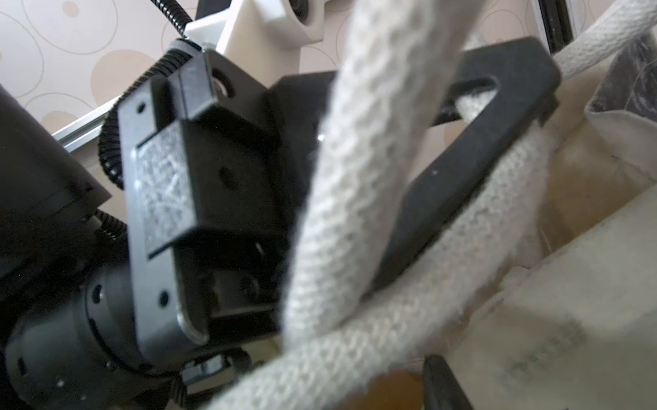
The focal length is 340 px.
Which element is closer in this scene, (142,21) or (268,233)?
(268,233)

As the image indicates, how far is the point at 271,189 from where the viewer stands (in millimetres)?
99

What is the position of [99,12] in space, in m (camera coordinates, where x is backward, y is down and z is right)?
(-0.481, -0.245, -0.304)

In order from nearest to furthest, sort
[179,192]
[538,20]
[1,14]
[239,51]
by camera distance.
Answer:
[179,192] → [239,51] → [1,14] → [538,20]

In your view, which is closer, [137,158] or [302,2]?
[137,158]

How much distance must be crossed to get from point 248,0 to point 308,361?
0.12 metres

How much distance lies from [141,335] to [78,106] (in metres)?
0.57

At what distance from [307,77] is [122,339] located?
99 mm

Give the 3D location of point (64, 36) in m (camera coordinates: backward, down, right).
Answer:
(-0.488, -0.214, -0.349)

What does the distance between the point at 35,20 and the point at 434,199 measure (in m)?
0.61

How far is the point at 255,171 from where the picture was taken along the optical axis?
3.79 inches

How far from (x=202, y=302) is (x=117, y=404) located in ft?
0.33

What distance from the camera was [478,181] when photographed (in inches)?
3.25

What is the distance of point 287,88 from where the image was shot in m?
0.10

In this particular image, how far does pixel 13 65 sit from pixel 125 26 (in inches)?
5.86

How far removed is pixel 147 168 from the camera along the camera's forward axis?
84 millimetres

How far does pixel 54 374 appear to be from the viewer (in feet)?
0.44

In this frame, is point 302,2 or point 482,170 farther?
point 302,2

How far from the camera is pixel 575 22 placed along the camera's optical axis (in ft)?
1.70

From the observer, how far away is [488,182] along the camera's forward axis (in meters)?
0.08

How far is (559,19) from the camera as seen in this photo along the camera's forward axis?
0.52m

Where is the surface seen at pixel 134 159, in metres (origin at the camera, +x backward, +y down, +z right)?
(-0.087, -0.011, -0.046)

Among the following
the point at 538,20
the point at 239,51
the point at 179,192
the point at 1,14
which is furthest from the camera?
the point at 538,20
